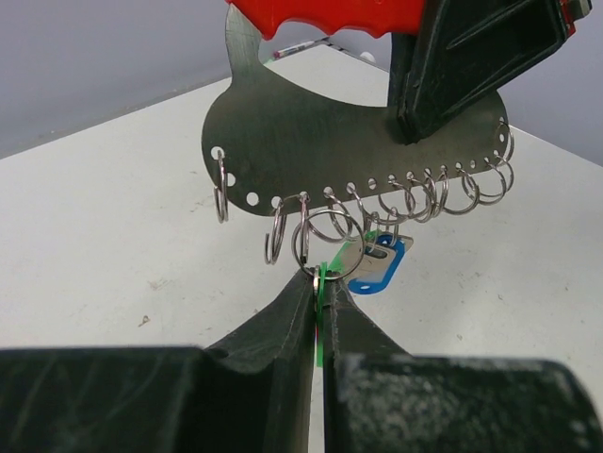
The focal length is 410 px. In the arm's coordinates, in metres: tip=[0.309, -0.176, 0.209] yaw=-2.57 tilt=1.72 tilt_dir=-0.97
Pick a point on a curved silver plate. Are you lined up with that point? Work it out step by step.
Curved silver plate: pixel (305, 142)
Going straight down, the gripper lands: below the image
Offset right in the image ≈ -0.013 m
Offset up in the image ≈ 0.024 m
Image right, in the arm's axes = (cos(yaw), sin(yaw)) = (cos(-2.57), sin(-2.57)) = (-0.841, -0.541)
Image up, in the arm's axes = (-sin(yaw), cos(yaw)) = (0.541, -0.841)
Move = offset right · image right + offset up · image up = -0.013 · (-0.841, -0.541) + 0.024 · (0.541, -0.841) = (0.024, -0.013) m
Target = tip + move = (0.309, -0.176) + (0.024, -0.013) = (0.333, -0.189) m
Length of the move = √(0.024² + (-0.013)²) = 0.027 m
Lined up (within 0.02 m)? 0.027 ≥ 0.02, so no
